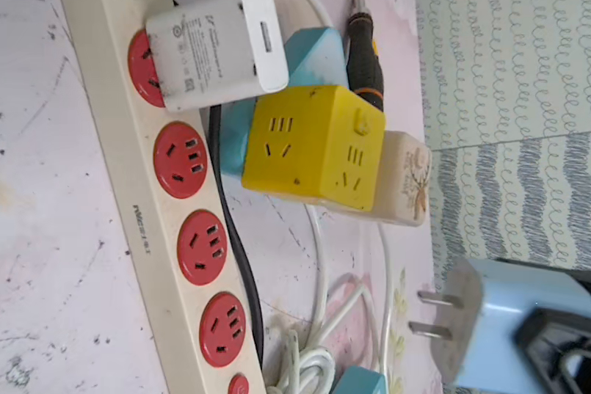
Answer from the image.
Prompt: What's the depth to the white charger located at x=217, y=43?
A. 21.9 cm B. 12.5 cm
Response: A

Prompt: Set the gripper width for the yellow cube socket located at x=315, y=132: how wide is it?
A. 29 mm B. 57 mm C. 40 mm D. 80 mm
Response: D

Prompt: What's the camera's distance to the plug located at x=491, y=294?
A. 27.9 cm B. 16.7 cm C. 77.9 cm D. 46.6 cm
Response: B

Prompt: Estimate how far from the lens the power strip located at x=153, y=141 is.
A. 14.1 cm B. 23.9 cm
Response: B

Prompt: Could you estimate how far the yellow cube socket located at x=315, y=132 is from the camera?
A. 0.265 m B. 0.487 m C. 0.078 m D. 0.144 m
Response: A

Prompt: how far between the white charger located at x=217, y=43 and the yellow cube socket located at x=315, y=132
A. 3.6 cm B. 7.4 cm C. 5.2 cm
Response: B

